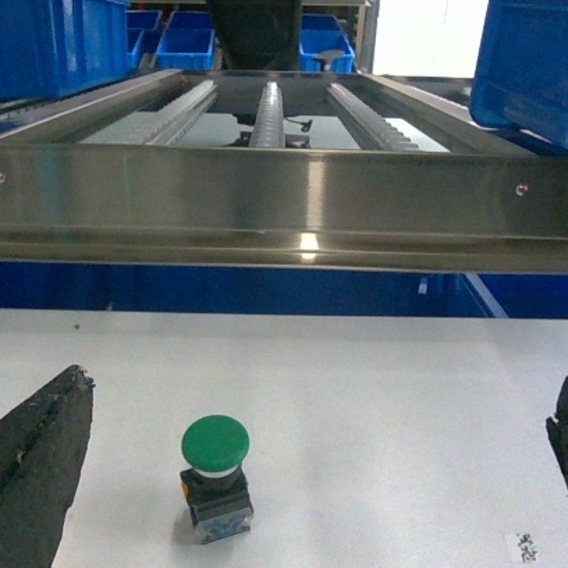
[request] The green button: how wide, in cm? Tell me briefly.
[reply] roughly 3.7 cm
